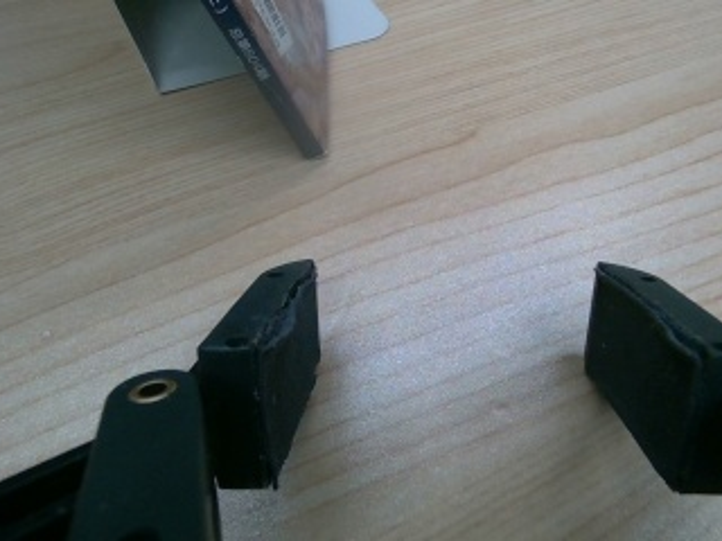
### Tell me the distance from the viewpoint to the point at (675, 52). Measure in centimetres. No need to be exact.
16 cm

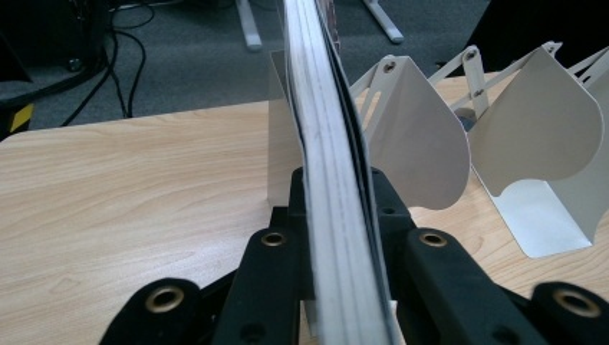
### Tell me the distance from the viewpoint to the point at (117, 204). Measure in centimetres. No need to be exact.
30 cm

